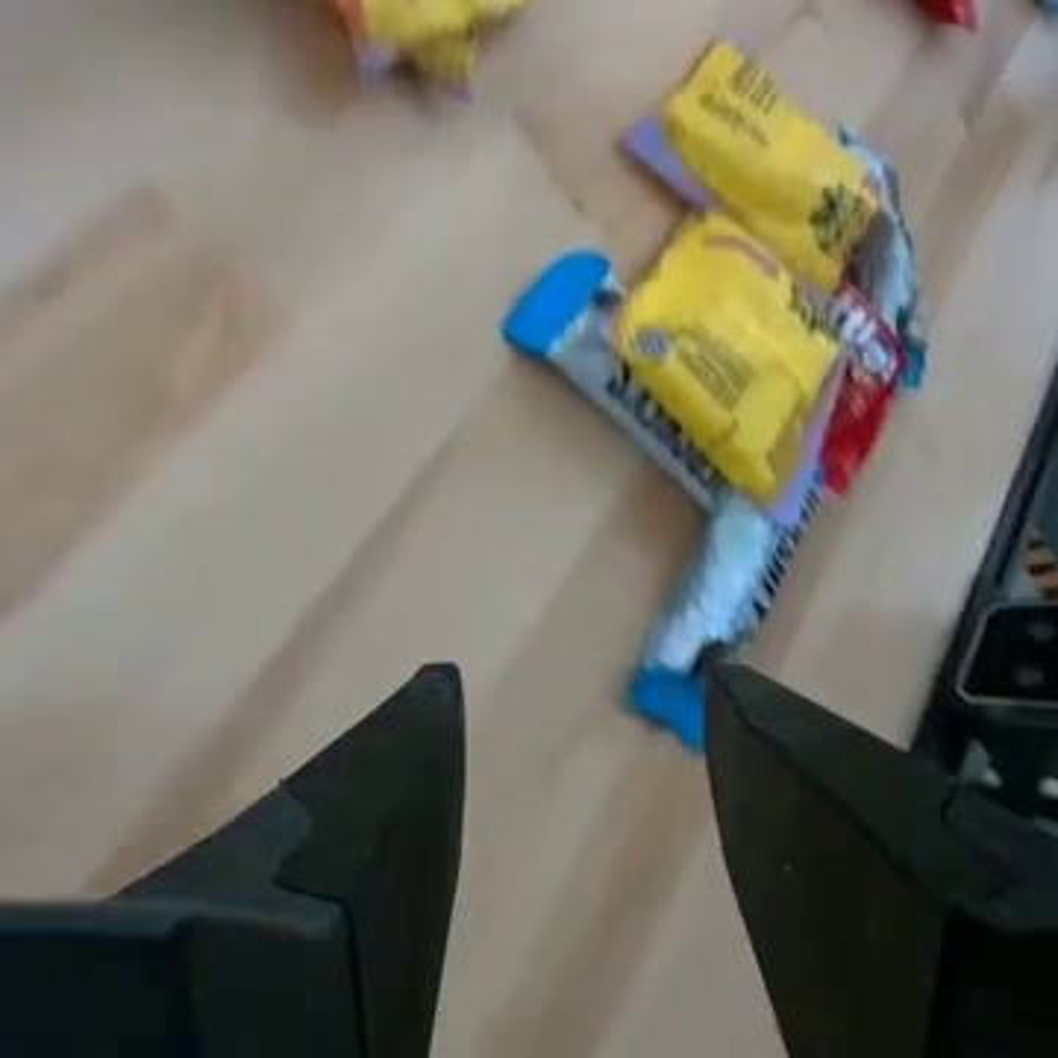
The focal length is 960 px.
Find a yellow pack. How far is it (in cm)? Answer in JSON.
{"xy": [724, 342], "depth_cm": 24.8}
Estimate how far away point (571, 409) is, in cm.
25.3
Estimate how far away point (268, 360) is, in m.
0.208
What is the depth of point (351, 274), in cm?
22.2
